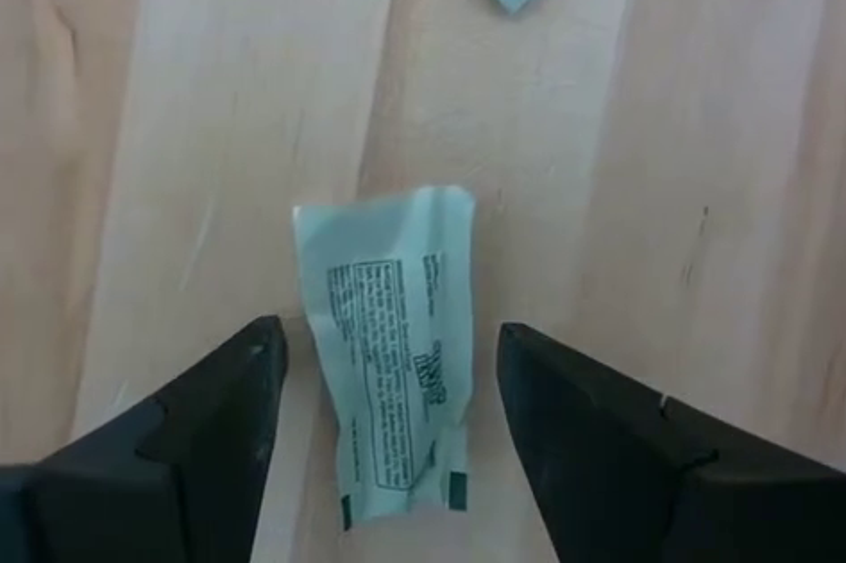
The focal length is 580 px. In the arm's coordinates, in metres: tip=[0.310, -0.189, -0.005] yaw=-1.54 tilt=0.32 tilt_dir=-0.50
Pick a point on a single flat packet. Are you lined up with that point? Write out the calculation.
Single flat packet: at (396, 349)
Going straight down, the gripper lands at: (391, 347)
Gap right in the image ≈ -0.003 m
Gap up in the image ≈ 0.003 m
Image right, in the arm's axes = (cos(yaw), sin(yaw)) = (cos(-1.54), sin(-1.54)) = (0.031, -1.000)
Image up, in the arm's axes = (-sin(yaw), cos(yaw)) = (1.000, 0.031)
Move = gap right · image right + gap up · image up = -0.003 · (0.031, -1.000) + 0.003 · (1.000, 0.031) = (0.003, 0.003) m
New position = tip + move = (0.310, -0.189) + (0.003, 0.003) = (0.313, -0.186) m
Distance to move = √(0.003² + 0.003²) = 0.004 m
Lined up (within 0.02 m)? 0.004 < 0.02, so yes
